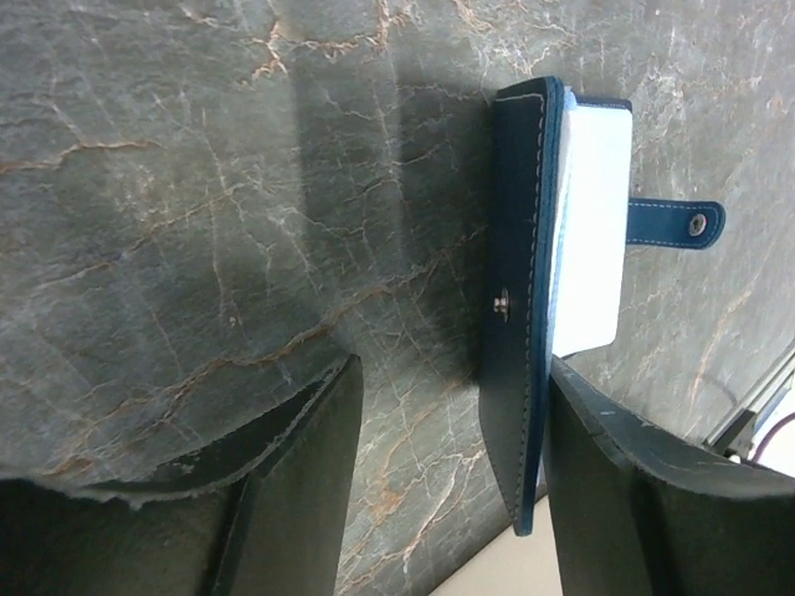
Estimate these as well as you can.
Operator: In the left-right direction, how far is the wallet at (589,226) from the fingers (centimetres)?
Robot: right by 5.1 centimetres
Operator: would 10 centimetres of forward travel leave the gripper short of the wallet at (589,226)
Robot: no
